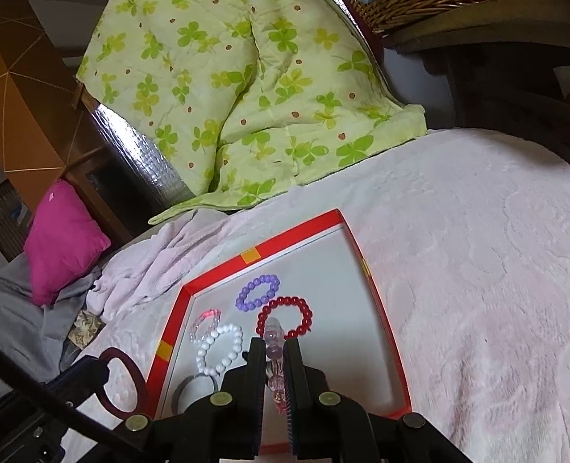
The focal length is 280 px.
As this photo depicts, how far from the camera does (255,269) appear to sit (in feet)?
1.237

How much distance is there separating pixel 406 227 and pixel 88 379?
341 mm

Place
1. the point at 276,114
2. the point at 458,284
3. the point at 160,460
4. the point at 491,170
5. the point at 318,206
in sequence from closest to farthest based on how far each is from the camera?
the point at 160,460 < the point at 458,284 < the point at 491,170 < the point at 318,206 < the point at 276,114

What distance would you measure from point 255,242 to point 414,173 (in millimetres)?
296

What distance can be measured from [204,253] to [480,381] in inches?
21.42

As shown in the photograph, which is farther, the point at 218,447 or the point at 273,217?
the point at 273,217

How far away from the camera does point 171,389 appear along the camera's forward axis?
26.0cm

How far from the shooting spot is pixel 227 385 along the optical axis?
84mm

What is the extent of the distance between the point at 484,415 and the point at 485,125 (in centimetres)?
99.6

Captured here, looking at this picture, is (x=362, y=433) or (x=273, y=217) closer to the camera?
(x=362, y=433)

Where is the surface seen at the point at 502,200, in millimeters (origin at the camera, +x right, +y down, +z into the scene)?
(266, -51, 258)

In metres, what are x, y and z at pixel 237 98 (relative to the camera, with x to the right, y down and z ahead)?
(-0.142, -0.422, 0.784)

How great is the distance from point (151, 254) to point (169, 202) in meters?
0.519

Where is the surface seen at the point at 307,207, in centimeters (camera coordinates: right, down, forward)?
(4.0, -4.3, 48.8)

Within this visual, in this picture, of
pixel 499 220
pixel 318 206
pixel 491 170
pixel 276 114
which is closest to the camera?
pixel 499 220

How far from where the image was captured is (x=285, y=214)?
0.508m

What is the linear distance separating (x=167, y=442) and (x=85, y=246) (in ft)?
2.876

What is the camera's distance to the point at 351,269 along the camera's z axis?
28.6 cm

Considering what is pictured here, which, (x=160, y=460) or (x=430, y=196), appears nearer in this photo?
(x=160, y=460)

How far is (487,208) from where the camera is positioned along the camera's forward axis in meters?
0.261

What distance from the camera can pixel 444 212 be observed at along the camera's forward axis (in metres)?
0.295

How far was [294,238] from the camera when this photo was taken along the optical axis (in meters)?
0.370

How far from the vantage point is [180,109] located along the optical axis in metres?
0.791
